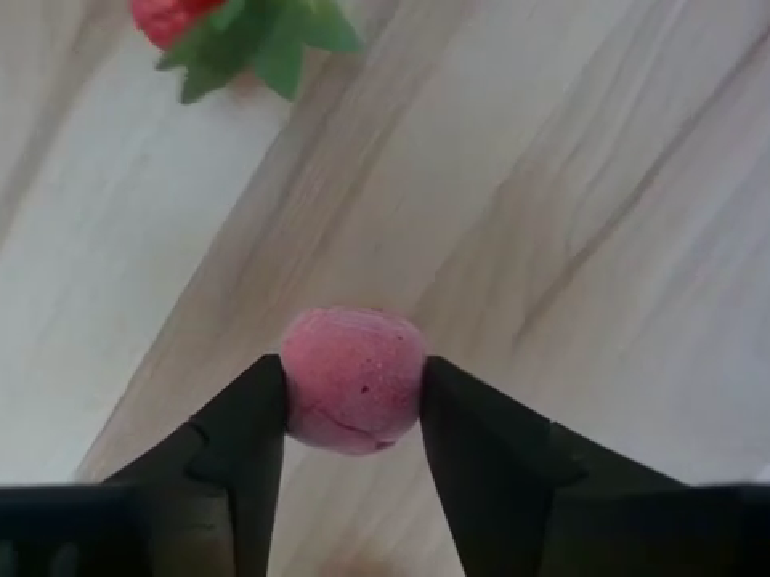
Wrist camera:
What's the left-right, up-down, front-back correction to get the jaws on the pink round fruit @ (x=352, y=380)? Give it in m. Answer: Left by 0.00 m, up by 0.01 m, back by 0.01 m
